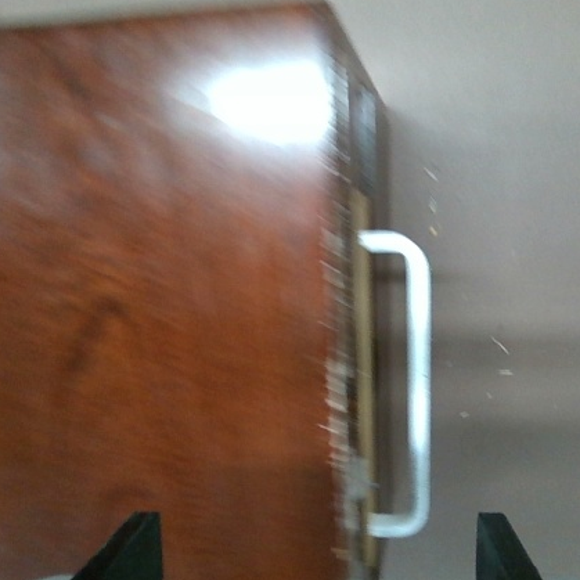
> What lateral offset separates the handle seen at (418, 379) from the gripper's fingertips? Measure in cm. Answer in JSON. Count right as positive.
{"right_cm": 4.4}
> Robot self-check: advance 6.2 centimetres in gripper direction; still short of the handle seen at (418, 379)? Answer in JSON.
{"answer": true}
